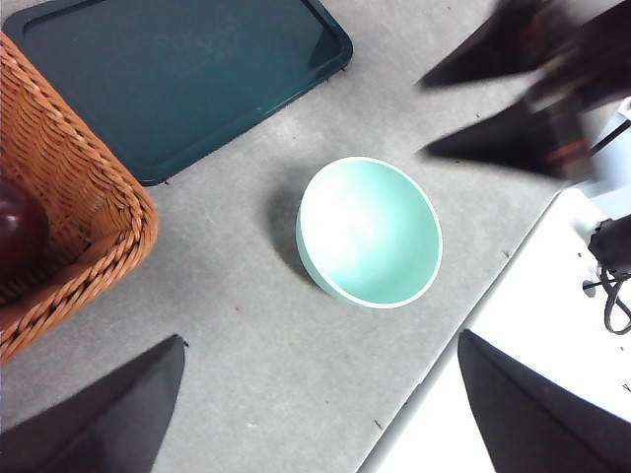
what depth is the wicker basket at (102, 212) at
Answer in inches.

11.1

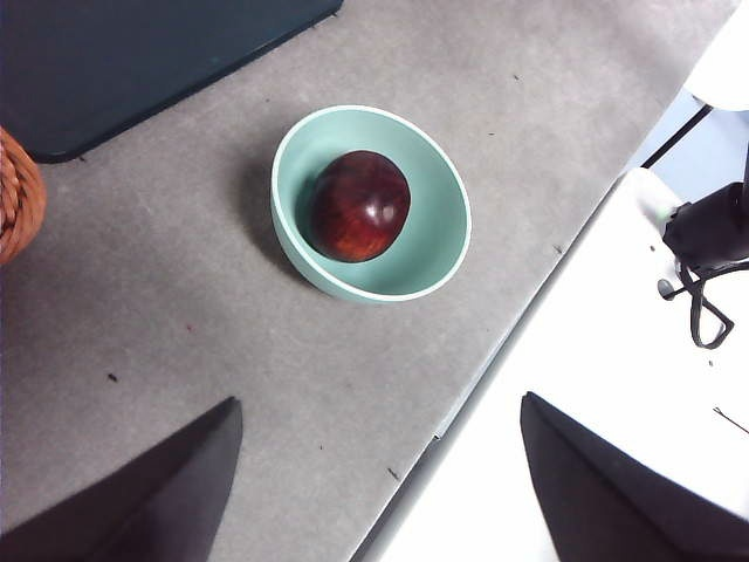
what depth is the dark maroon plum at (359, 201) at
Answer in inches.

11.2

